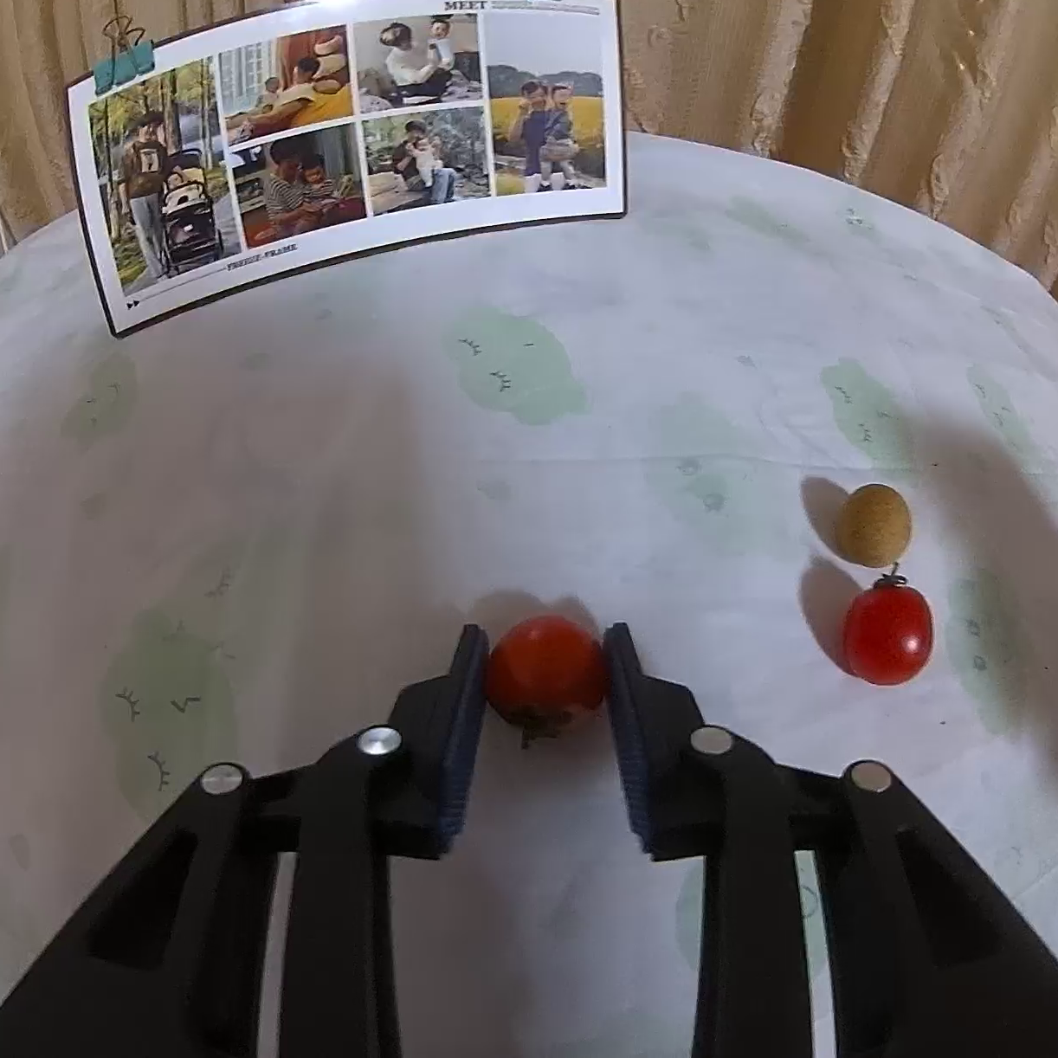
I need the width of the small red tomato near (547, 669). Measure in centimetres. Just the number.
2.7
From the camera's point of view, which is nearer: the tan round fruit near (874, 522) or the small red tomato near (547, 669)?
small red tomato
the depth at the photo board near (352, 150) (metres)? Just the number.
0.202
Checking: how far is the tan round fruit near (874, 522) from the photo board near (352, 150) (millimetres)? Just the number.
267
